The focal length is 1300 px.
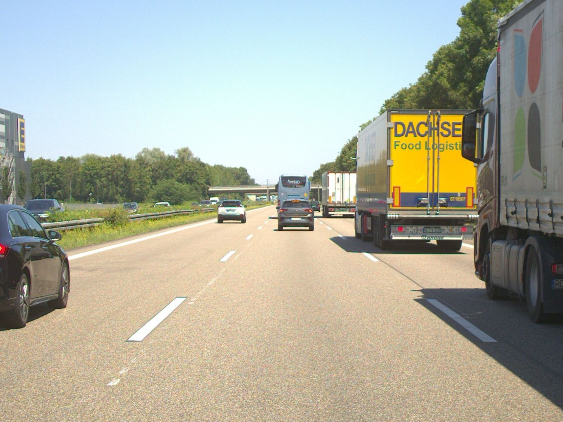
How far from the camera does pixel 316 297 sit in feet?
64.5

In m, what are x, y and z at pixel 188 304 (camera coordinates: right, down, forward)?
(-1.33, 1.33, 18.47)

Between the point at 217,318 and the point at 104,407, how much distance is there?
7042 mm

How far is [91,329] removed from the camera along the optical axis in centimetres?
1501

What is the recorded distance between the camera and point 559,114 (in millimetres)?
14711

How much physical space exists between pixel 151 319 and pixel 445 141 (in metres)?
19.6

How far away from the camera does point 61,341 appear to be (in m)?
13.7

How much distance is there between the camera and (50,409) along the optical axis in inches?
369

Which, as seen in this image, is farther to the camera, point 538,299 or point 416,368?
point 538,299

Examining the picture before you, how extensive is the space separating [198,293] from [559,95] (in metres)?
7.65

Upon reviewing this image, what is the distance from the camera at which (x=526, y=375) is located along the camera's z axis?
11224mm

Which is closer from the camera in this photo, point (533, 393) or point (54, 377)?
point (533, 393)

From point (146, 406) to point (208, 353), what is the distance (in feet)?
10.4

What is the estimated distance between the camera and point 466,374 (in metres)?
11.3

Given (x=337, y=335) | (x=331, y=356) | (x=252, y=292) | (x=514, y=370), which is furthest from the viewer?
(x=252, y=292)

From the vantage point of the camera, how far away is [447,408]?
9.41 metres

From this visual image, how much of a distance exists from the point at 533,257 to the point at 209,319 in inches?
165

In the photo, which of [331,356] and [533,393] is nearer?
[533,393]

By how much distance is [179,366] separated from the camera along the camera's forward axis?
11739 mm

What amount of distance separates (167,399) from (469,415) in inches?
90.9

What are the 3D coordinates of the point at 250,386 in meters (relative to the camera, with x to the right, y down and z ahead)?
(-0.25, 1.41, 10.49)

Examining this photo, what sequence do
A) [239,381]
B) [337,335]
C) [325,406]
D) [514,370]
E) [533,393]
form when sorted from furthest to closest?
[337,335], [514,370], [239,381], [533,393], [325,406]

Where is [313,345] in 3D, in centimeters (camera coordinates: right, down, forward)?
(33, 138, 1342)
